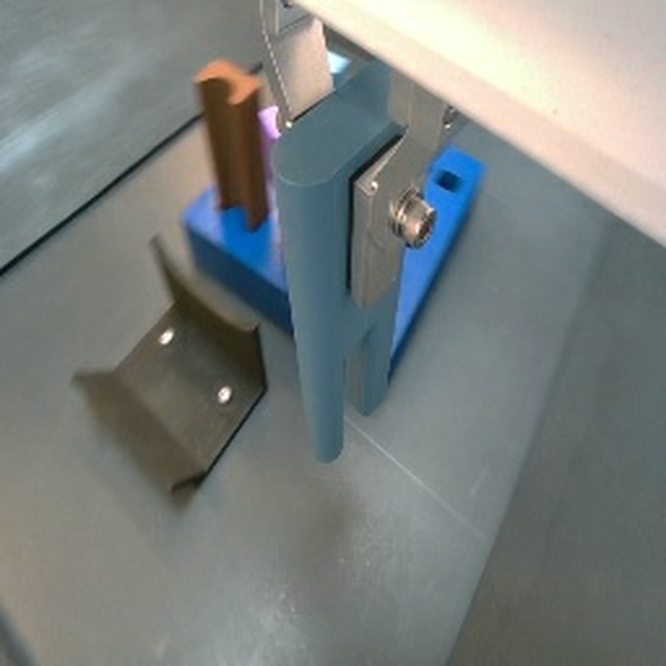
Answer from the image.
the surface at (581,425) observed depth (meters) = 0.32
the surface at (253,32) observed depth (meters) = 0.60
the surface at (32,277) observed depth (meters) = 0.42
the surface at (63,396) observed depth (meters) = 0.36
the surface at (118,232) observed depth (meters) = 0.45
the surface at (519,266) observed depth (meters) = 0.44
